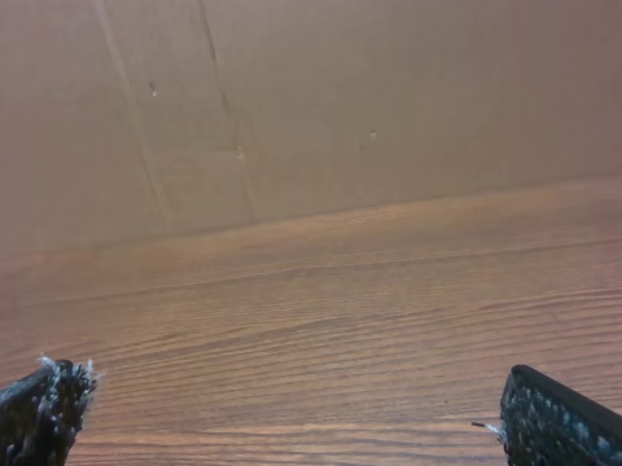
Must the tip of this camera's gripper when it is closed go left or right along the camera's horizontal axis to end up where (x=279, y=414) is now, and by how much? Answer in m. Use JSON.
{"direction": "left", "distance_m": 0.022}

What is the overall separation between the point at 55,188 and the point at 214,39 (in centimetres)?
35.6

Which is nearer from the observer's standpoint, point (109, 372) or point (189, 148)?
point (109, 372)

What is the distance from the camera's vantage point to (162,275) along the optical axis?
22.04 inches

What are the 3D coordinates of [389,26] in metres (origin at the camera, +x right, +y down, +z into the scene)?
(0.098, -0.260, 0.528)

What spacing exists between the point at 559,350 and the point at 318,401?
19.0 cm

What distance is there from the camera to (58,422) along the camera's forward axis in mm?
86

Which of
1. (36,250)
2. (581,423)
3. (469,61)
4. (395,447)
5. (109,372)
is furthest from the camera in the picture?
(36,250)

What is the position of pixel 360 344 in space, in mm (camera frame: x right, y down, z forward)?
(44, 99, 373)

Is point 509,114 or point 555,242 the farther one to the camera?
point 509,114

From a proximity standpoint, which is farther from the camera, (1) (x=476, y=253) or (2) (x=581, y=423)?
(1) (x=476, y=253)

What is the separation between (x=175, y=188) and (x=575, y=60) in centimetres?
57.4

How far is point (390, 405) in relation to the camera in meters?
0.309

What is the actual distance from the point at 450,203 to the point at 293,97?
26.4 cm

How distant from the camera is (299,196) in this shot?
0.637m

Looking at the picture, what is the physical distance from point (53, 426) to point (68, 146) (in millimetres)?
654

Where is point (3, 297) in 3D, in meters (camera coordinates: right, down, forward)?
(-0.444, 0.092, 0.588)

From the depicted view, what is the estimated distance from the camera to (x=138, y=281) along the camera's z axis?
0.557 meters

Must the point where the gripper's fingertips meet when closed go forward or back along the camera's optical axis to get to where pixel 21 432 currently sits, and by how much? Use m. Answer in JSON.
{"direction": "back", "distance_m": 0.021}

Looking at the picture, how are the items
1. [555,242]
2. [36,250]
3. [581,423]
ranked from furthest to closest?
[36,250] > [555,242] > [581,423]

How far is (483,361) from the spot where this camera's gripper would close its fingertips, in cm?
28.0

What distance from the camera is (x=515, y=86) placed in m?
0.549

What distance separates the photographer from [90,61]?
571 millimetres

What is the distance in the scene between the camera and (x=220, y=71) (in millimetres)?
567

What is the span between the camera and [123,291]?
1.767 feet

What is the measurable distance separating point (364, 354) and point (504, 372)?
10.9 centimetres

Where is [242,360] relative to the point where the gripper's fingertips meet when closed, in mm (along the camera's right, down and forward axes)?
(-59, 82, 287)
